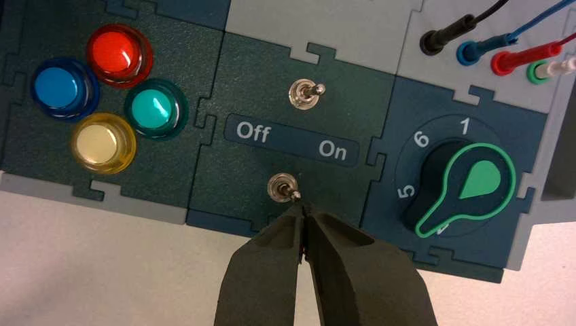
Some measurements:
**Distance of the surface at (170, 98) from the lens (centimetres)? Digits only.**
15

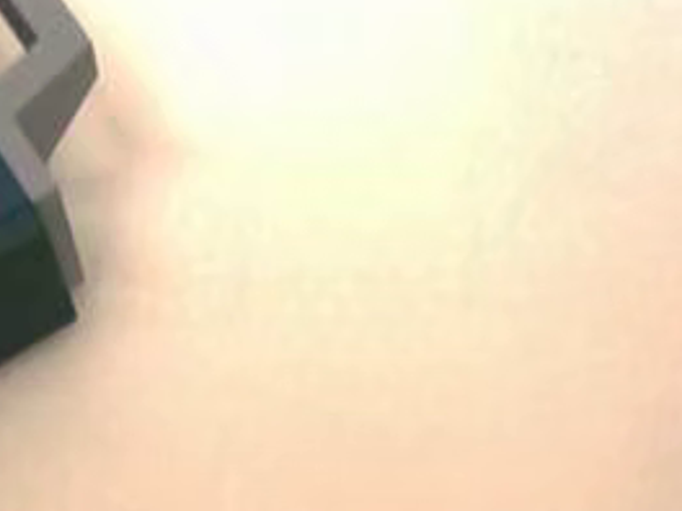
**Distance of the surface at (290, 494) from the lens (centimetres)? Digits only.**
40

